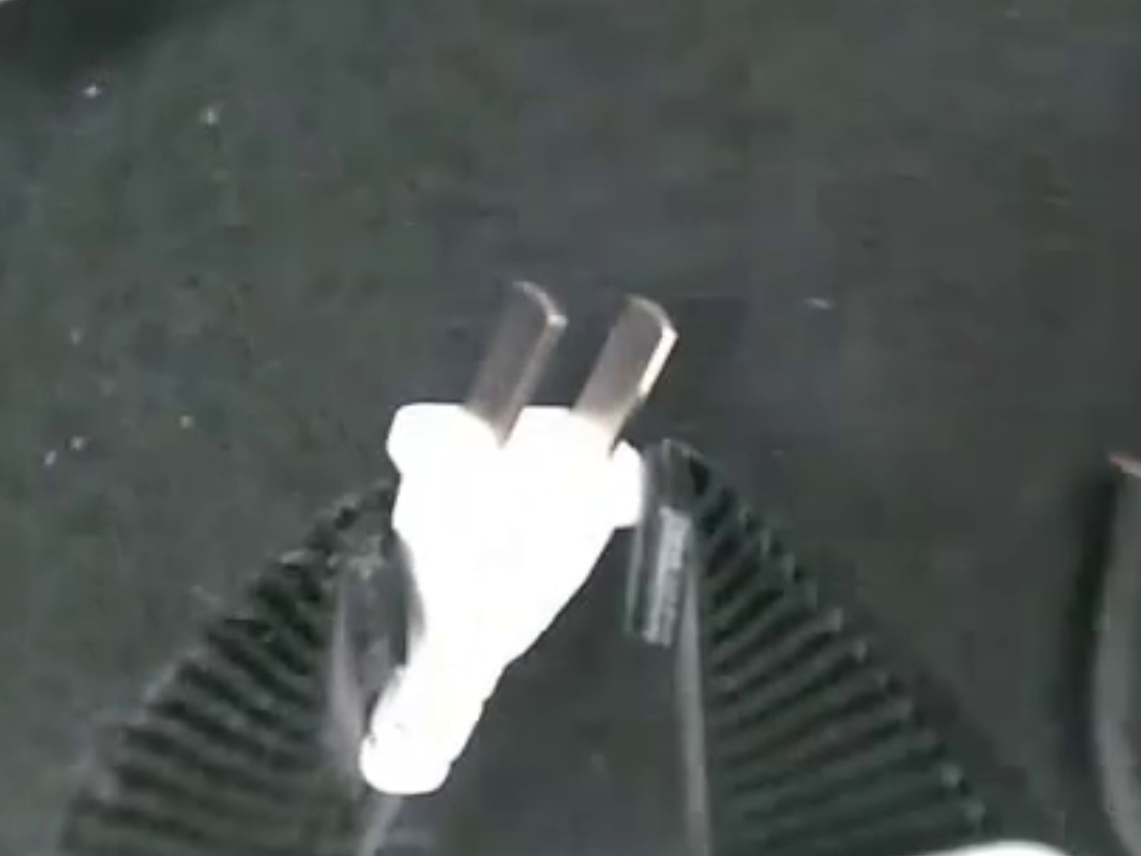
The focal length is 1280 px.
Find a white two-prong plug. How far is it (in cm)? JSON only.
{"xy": [516, 494], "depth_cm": 12.4}
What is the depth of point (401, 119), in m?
0.13
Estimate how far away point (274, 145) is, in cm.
13.3
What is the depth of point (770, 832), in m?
0.09
